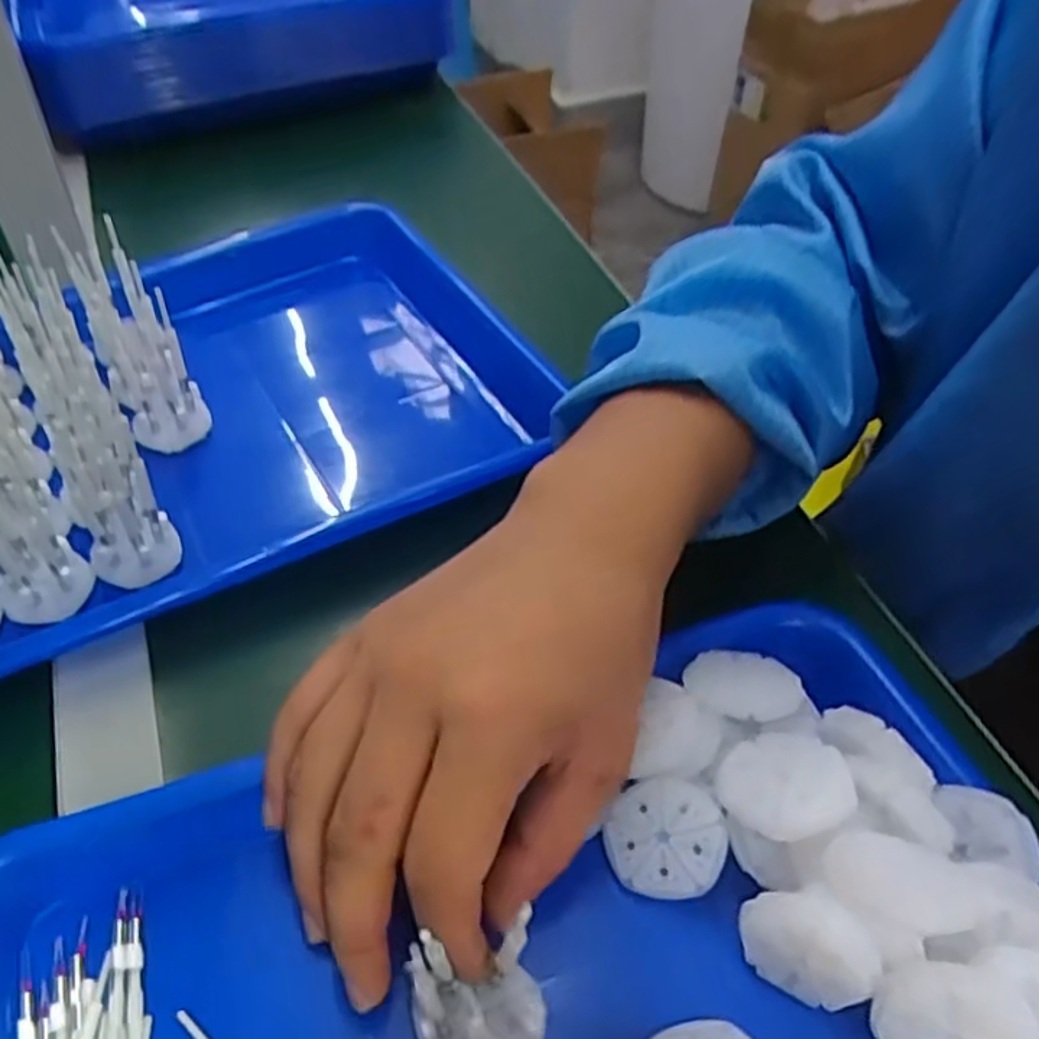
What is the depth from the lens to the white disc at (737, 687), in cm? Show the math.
Edge pixels: (681, 680), (808, 696)
True span across the line of sight ≈ 4.4 cm
Span in the image = √((808 − 681)² + (696 − 680)²) = 128 px
Focal length ≈ 840 px
Depth = focal length × true span ÷ span in the image = 840 × 4.4 ÷ 128 = 28.9 cm
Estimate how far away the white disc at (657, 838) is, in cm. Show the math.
Edge pixels: (602, 838), (728, 838)
True span across the line of sight ≈ 4.2 cm
Span in the image = 728 − 602 = 126 px
Depth = focal length × true span ÷ span in the image = 840 × 4.2 ÷ 126 = 28.0 cm
